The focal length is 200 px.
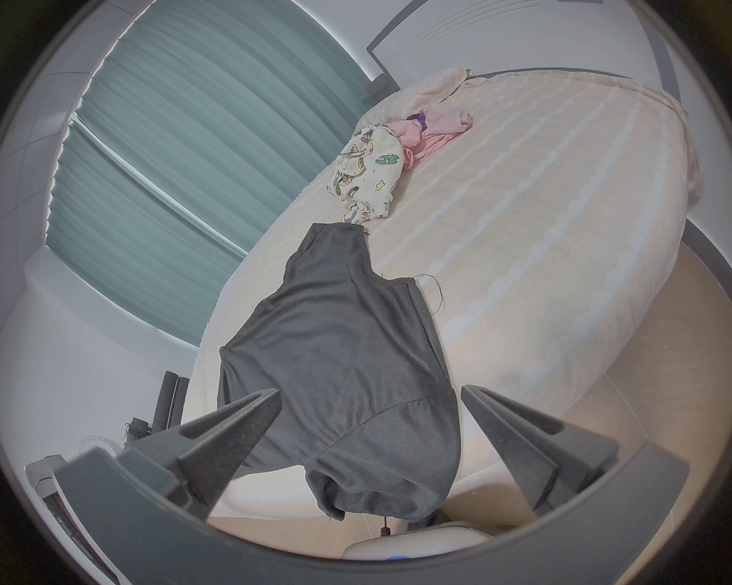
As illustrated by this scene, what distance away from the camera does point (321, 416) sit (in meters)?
0.21

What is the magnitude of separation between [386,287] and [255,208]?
1669mm

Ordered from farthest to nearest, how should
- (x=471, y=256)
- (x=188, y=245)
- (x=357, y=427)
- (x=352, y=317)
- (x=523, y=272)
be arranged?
(x=188, y=245) → (x=352, y=317) → (x=471, y=256) → (x=357, y=427) → (x=523, y=272)

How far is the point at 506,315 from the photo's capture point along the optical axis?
0.497ft

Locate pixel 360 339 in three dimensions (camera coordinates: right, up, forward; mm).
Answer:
(-6, -57, 239)

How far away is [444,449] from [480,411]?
0.10m

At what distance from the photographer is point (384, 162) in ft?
1.18

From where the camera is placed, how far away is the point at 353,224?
1.222 ft

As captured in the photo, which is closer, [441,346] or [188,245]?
[441,346]

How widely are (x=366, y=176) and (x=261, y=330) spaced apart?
1.373 feet

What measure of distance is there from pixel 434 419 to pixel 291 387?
0.22 meters

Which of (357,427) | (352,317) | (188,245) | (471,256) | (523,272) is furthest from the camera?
(188,245)

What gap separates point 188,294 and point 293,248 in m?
1.90

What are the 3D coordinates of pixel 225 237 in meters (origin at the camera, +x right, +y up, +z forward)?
(-1.226, 0.488, 1.481)

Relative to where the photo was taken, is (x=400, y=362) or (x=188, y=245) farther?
(x=188, y=245)

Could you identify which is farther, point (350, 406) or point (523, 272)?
point (350, 406)

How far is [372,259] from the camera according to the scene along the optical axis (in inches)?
12.51

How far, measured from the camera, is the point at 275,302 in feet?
1.51

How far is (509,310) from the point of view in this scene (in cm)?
15.1

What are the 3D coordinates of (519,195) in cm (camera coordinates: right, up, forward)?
(19.3, 12.1, 19.2)

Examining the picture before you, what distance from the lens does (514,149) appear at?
22.9 centimetres

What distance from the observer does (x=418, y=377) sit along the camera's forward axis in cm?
17.1

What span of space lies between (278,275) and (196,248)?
5.106 feet
